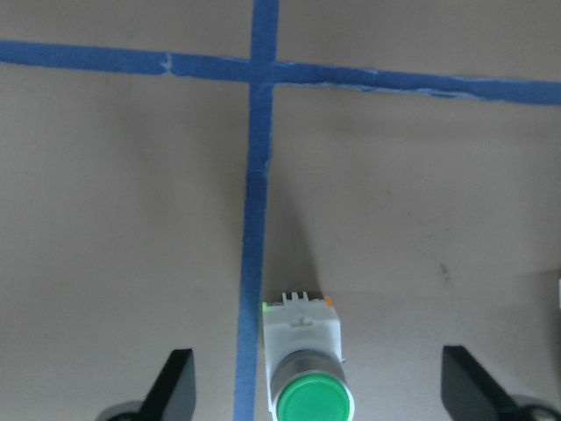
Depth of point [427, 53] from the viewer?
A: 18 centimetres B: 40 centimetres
A
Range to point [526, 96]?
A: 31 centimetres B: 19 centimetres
B
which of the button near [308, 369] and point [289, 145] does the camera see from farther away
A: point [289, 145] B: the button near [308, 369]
A
